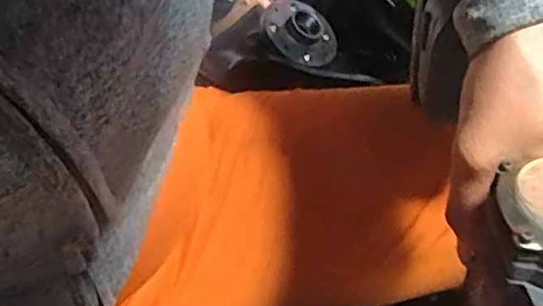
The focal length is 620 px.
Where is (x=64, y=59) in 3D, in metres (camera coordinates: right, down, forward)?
(-0.068, -0.031, 0.203)

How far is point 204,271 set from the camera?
0.45 m

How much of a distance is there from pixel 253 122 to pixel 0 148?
0.31m

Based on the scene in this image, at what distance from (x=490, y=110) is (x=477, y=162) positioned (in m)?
0.02

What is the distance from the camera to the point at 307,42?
709 mm

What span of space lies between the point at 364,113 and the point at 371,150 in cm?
3.1

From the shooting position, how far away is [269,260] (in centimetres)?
47.0

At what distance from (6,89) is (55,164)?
2.8 centimetres

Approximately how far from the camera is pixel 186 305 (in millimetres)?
443

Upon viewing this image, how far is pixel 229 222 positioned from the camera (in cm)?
46.2

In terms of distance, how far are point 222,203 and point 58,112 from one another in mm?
270

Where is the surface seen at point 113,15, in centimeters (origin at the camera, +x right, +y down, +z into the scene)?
(-5.4, -4.7, 20.8)

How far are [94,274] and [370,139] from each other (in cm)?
24.9

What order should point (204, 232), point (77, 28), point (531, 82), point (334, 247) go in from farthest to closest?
point (334, 247)
point (204, 232)
point (531, 82)
point (77, 28)

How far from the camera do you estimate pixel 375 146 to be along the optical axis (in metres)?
0.49

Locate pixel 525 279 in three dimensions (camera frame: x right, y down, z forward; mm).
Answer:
(88, 43, 214)

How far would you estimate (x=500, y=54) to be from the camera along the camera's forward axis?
0.25m

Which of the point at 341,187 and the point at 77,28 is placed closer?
the point at 77,28

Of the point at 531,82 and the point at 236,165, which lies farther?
the point at 236,165

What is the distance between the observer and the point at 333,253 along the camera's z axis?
506mm

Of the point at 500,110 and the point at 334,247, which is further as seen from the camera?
the point at 334,247

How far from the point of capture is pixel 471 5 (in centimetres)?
26.8

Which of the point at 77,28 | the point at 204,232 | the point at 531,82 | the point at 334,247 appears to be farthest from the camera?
the point at 334,247
